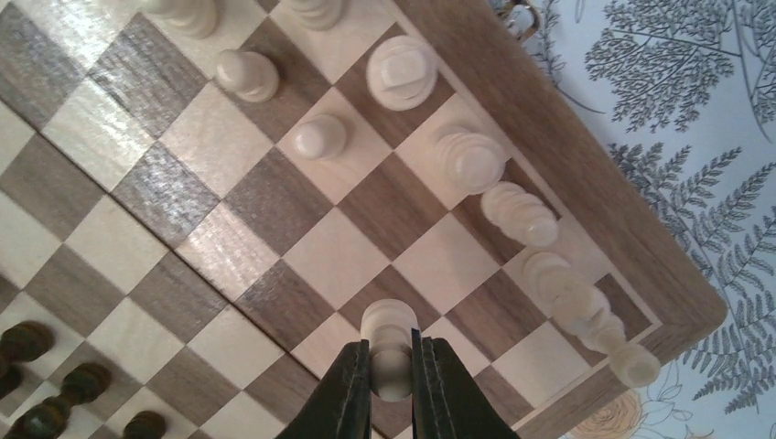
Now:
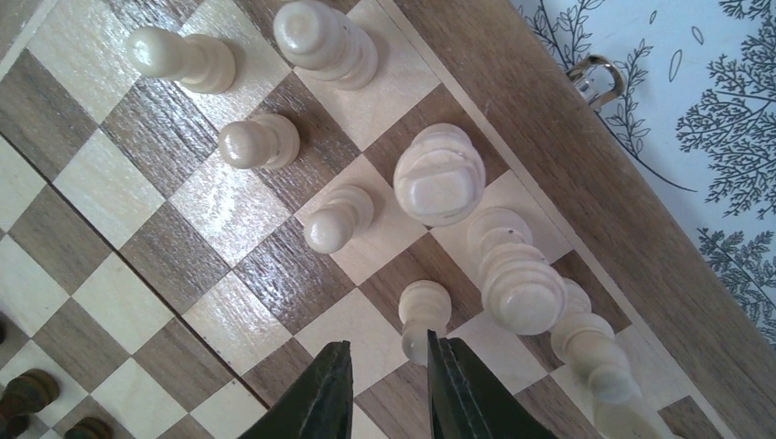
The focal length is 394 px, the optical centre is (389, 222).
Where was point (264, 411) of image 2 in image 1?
[258, 332]
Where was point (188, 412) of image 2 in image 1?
[186, 344]
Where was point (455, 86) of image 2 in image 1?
[407, 24]
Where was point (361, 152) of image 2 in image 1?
[333, 84]
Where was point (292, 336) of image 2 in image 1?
[280, 257]
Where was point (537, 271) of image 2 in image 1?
[480, 139]
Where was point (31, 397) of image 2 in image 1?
[28, 344]
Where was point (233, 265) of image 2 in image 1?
[222, 197]
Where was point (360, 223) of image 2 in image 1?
[335, 143]
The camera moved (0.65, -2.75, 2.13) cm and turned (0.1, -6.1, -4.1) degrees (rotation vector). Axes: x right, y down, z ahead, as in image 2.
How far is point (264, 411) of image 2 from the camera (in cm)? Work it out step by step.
Same point in image 1: (258, 332)
Lens distortion: small
Without the rotation = (258, 332) rotated by (-0.1, 6.1, 4.1) degrees = (296, 322)
Parallax in y = 322 − 411 = -89 px
Pixels from centre = 322 − 222 = 100 px
Depth = (focal length × move down − pixels from centre × move ahead) / parallax = (394 × (-2.75) − 100 × 2.13) / (-89) = (-1083.5 − 213) / (-89) = -1296.5 / (-89) = 14.6 cm
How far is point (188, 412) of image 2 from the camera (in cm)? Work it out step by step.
Same point in image 1: (186, 344)
Lens distortion: small
Without the rotation = (186, 344) rotated by (-0.1, 6.1, 4.1) degrees = (229, 326)
Parallax in y = 326 − 412 = -86 px
Pixels from centre = 326 − 222 = 104 px
Depth = (focal length × move down − pixels from centre × move ahead) / parallax = (394 × (-2.75) − 104 × 2.13) / (-86) = (-1083.5 − 221.52) / (-86) = -1305.02 / (-86) = 15.2 cm
